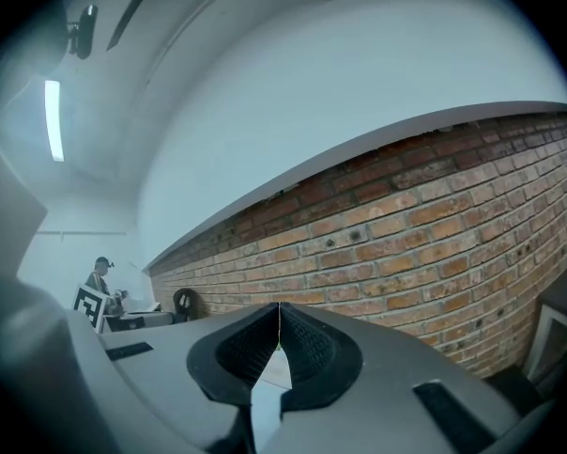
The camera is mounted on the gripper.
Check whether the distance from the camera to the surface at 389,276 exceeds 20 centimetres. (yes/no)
yes
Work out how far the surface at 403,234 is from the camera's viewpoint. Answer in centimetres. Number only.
35.0
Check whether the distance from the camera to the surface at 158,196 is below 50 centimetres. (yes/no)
no
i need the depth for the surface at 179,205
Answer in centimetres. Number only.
75.3
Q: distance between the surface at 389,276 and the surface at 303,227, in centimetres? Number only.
32.7
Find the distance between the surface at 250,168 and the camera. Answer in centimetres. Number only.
46.1
